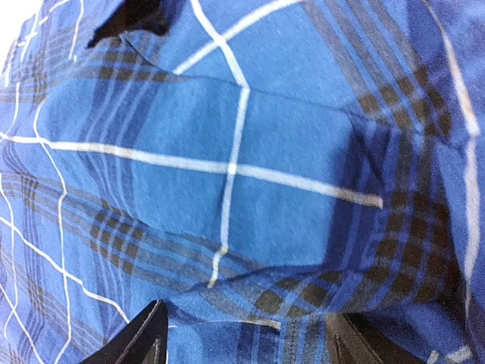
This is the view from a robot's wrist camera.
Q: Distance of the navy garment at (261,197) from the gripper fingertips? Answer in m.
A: 0.047 m
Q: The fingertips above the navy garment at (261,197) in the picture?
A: no
